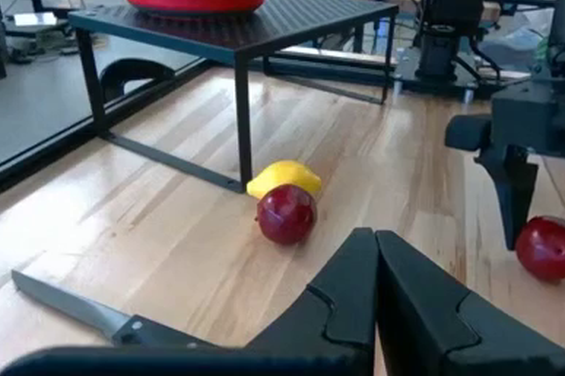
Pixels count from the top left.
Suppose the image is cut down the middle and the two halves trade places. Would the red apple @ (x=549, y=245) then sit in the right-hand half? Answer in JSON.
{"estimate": "no"}
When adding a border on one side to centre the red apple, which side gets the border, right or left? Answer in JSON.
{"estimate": "right"}
